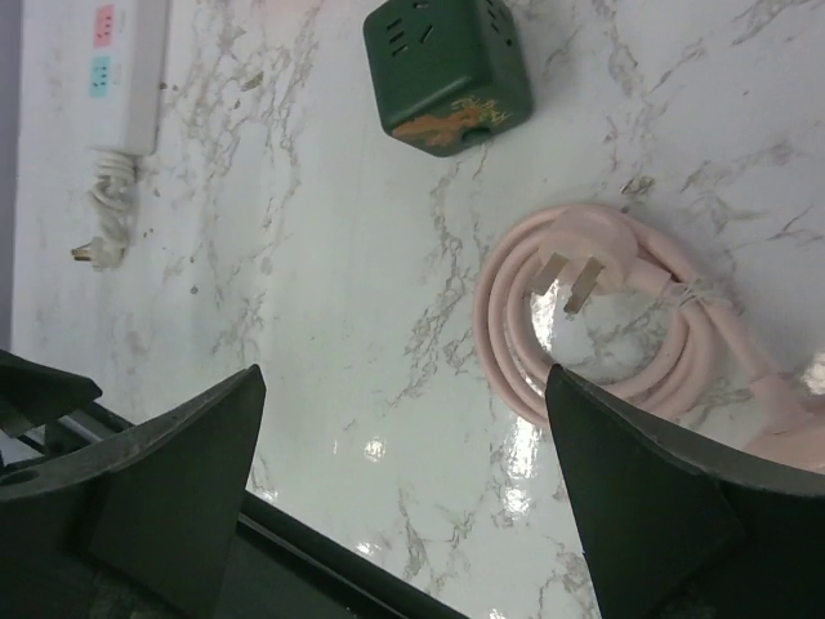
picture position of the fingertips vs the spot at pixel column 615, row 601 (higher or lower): higher
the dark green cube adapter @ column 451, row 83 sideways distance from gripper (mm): right: 20
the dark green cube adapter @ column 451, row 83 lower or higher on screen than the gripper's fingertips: higher
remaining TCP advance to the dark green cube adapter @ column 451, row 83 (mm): 121
